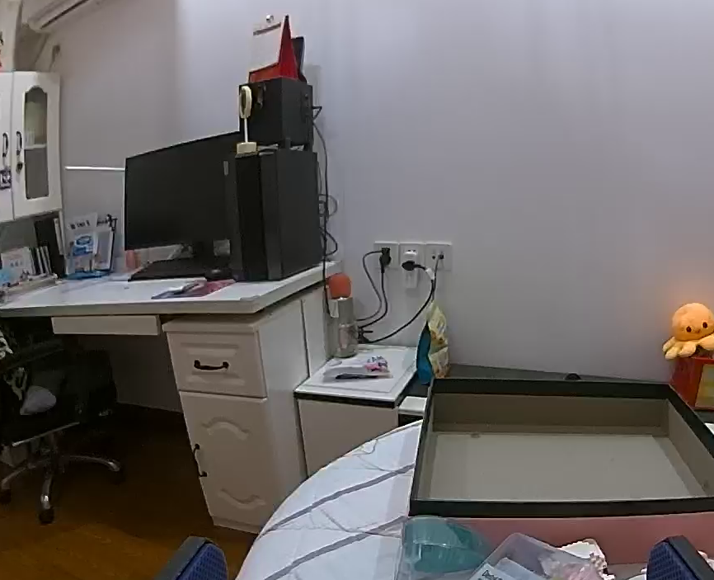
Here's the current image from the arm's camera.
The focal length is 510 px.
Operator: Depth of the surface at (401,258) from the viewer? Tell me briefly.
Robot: Approximately 5.3 ft.
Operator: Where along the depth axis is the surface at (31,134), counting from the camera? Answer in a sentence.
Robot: The camera is 6.4 ft from the surface at (31,134).
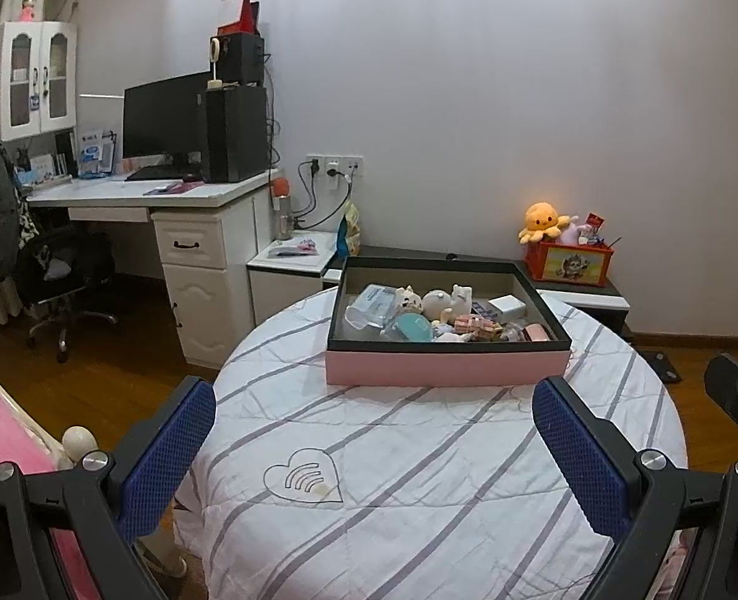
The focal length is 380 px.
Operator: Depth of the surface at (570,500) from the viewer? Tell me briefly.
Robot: Approximately 0.9 ft.
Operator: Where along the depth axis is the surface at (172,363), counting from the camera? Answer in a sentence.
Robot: The camera is 4.9 ft from the surface at (172,363).
